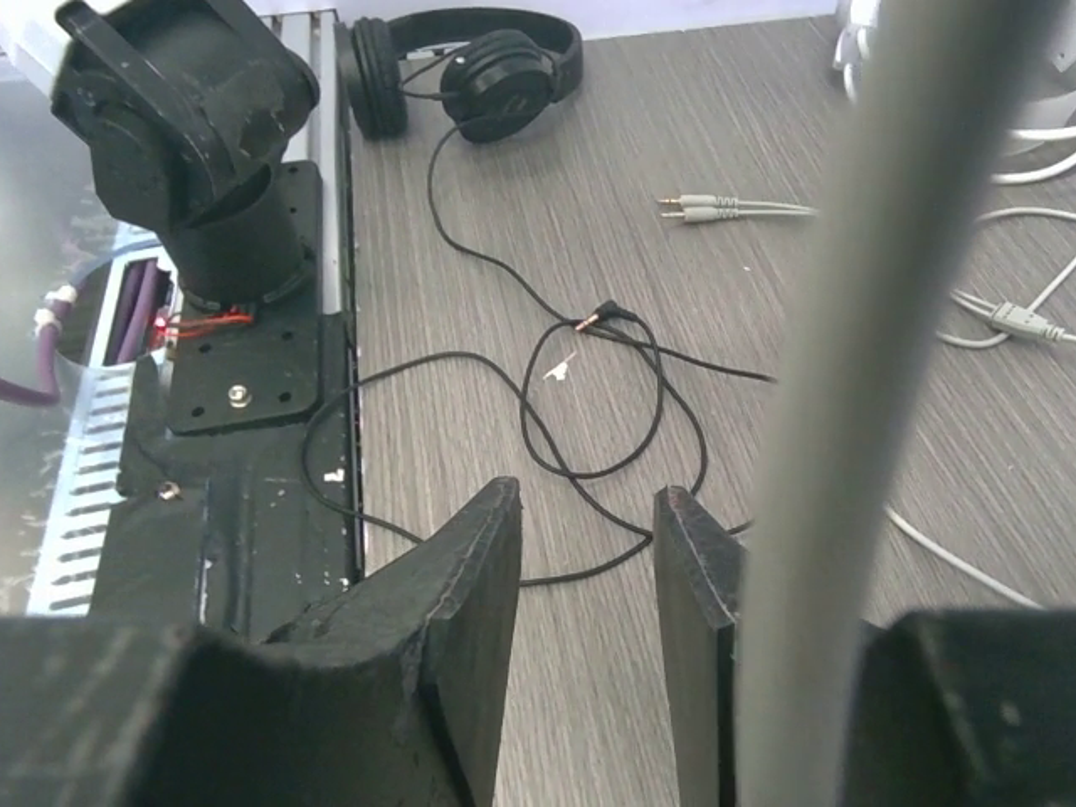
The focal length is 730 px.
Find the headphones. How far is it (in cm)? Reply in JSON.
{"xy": [515, 71], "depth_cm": 42.7}
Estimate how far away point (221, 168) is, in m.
0.293
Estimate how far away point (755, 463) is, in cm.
33.6
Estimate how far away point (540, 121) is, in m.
0.498
